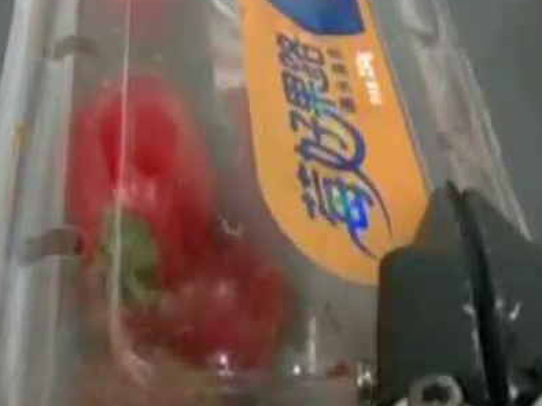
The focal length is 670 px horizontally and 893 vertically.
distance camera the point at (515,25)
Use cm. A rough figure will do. About 27 cm
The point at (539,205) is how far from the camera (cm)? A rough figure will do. About 22 cm
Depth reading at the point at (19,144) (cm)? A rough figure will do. About 16 cm
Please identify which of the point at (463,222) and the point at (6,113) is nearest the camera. The point at (463,222)
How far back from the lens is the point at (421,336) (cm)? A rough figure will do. About 11 cm
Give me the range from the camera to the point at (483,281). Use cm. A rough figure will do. About 12 cm
